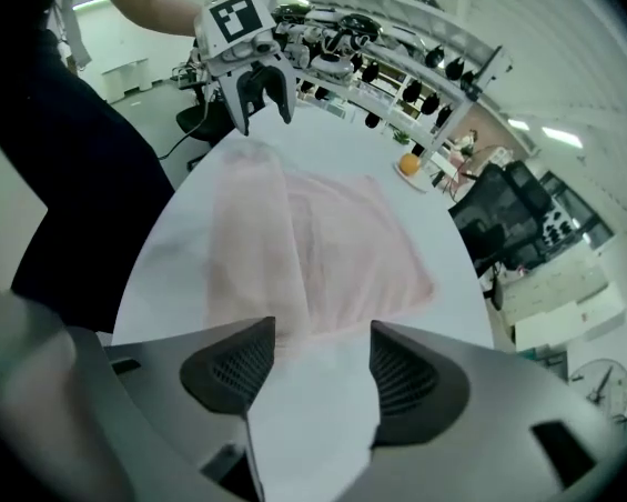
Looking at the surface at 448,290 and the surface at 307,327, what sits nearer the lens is the surface at 307,327.
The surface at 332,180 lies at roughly 33.8 centimeters from the camera.
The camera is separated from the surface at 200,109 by 86.6 centimeters.
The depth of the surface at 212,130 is 78.7 centimeters.
